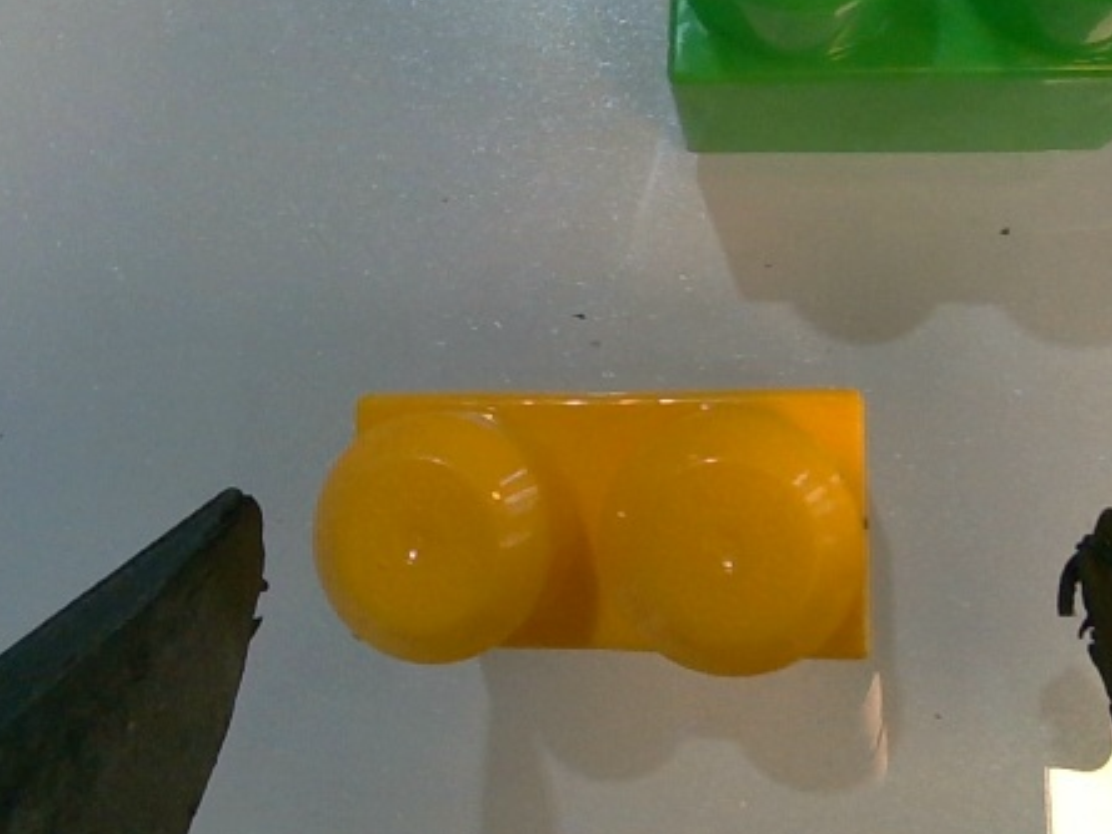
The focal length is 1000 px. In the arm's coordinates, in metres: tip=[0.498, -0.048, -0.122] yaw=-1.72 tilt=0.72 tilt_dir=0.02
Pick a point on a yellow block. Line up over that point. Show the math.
Yellow block: at (685, 528)
Where the gripper would land: (661, 534)
Error right in the picture ≈ 0.002 m
Error up in the picture ≈ 0.001 m
Picture right, in the arm's axes = (cos(yaw), sin(yaw)) = (cos(-1.72), sin(-1.72)) = (-0.149, -0.989)
Picture up, in the arm's axes = (-sin(yaw), cos(yaw)) = (0.989, -0.149)
Move = error right * picture right + error up * picture up = 0.002 * (-0.149, -0.989) + 0.001 * (0.989, -0.149) = (0.001, -0.002) m
Target = tip + move = (0.498, -0.048) + (0.001, -0.002) = (0.499, -0.050) m
Distance to move = sqrt(0.001^2 + (-0.002)^2) = 0.002 m
Lined up before moving (within 0.02 m)? 0.002 < 0.02, so yes
